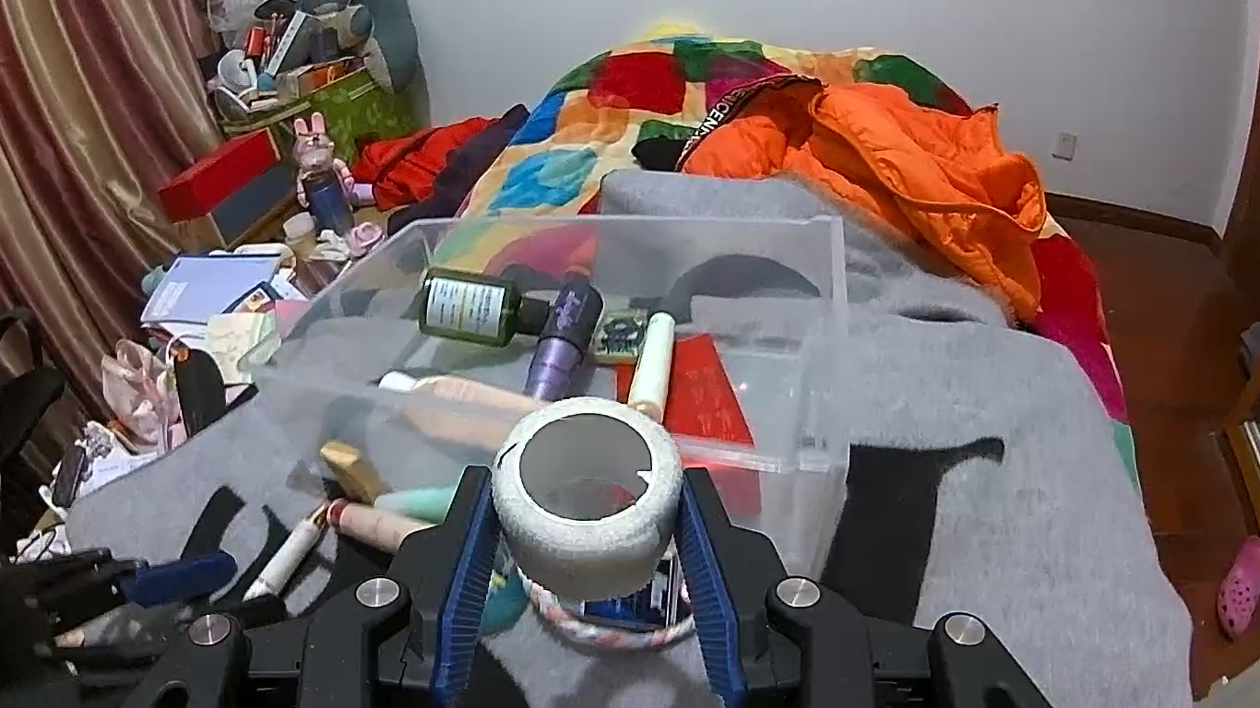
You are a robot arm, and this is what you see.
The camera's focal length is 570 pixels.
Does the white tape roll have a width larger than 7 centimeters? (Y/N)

N

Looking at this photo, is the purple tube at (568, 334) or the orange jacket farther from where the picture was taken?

the orange jacket

